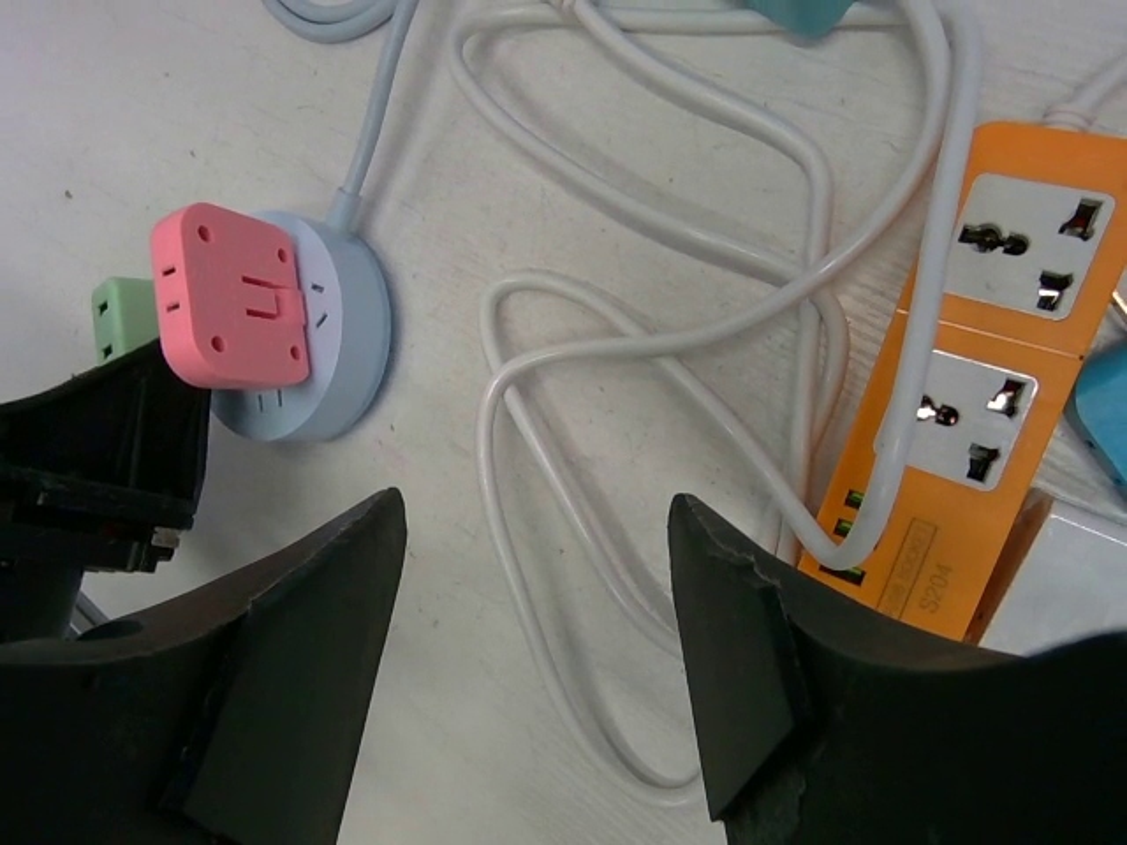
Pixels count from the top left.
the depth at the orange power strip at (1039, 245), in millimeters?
roughly 183mm

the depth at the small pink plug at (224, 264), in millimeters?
roughly 248mm

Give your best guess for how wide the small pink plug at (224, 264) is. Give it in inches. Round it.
roughly 2in

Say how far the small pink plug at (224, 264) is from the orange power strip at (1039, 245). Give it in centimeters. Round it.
roughly 26cm

